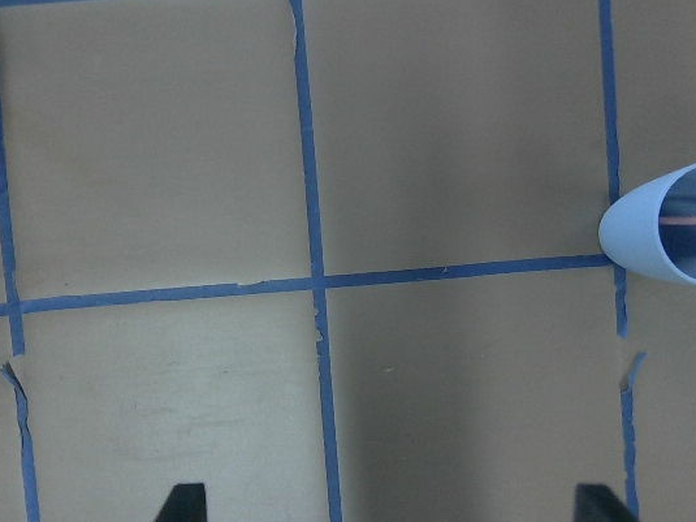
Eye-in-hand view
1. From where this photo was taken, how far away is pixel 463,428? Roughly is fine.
48 centimetres
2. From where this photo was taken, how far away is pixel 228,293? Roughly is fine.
47 centimetres
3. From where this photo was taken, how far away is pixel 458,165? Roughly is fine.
48 centimetres
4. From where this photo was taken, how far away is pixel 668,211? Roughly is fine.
47 centimetres
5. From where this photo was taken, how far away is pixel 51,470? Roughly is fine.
47 centimetres
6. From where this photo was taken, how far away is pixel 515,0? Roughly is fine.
48 centimetres
